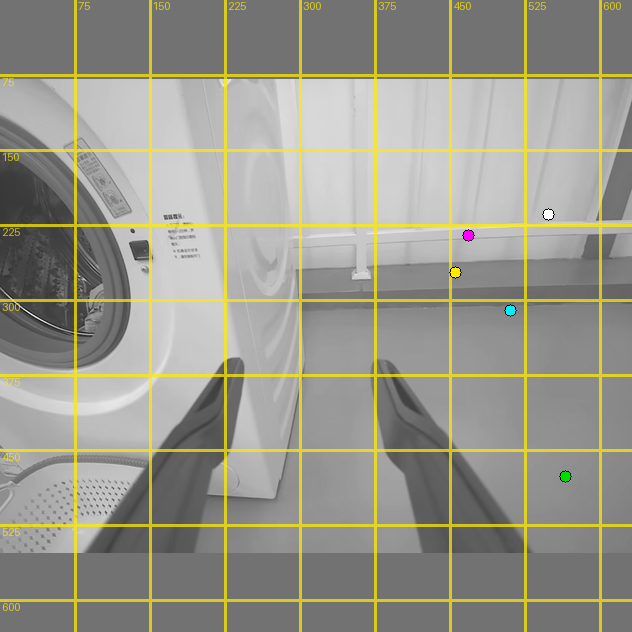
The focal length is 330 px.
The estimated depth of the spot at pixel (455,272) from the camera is 128.1 cm.
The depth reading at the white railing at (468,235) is 123.1 cm.
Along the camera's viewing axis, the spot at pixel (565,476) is 57.0 cm out.
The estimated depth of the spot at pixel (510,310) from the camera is 114.4 cm.
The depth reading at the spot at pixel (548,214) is 121.2 cm.
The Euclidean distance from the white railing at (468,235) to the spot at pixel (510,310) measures 31.1 cm.
